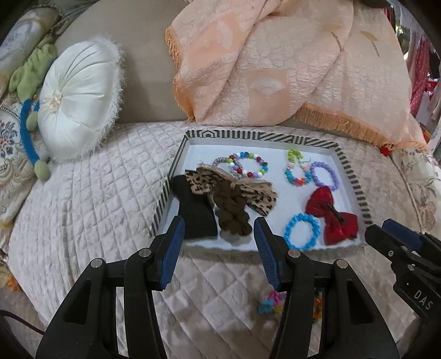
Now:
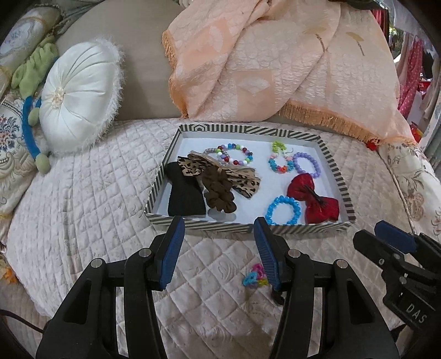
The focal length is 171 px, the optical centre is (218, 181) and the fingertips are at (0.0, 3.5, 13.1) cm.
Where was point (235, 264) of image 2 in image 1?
[250, 291]
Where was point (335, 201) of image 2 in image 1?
[354, 217]
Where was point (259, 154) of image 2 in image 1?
[274, 164]
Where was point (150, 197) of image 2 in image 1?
[155, 215]
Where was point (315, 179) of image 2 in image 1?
[333, 192]
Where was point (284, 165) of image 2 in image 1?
[302, 177]
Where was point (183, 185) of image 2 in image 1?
[191, 202]
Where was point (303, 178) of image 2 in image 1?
[322, 192]
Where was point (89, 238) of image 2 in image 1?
[91, 256]
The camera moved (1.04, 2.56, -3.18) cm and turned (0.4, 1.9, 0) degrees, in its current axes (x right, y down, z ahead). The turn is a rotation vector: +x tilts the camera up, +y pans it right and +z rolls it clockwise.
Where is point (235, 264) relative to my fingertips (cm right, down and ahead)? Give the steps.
Same point in image 1: (250, 291)
Lens distortion: too large to triangulate
Depth ~ 20.8 cm
Right of the camera ~ 2.3 cm
Down from the camera ~ 11.1 cm
From the fingertips = (right, down, depth) - fingertips = (2.3, 11.1, 20.8) - (0.0, 3.5, 13.1) = (2.3, 7.6, 7.7) cm
If I closed now, would that point be between the fingertips? no
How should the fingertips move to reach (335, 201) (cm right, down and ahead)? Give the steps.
Same point in image 1: (354, 217)
Lens distortion: too large to triangulate
Depth ~ 24.9 cm
Right of the camera ~ 20.9 cm
Down from the camera ~ 3.7 cm
From the fingertips = (right, down, depth) - fingertips = (20.9, 3.7, 24.9) - (0.0, 3.5, 13.1) = (20.9, 0.2, 11.8) cm
If I closed now, would that point be between the fingertips? no
